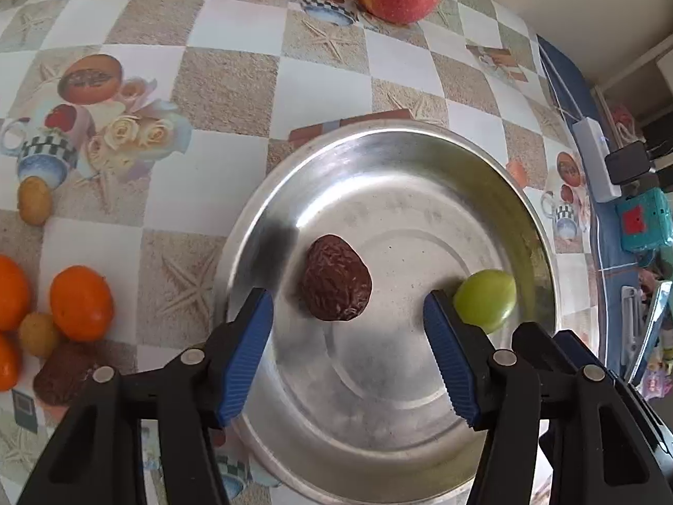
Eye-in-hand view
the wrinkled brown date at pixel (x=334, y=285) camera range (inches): 5.9
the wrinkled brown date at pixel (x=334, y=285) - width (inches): 1.4
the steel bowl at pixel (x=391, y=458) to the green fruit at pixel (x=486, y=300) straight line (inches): 4.6
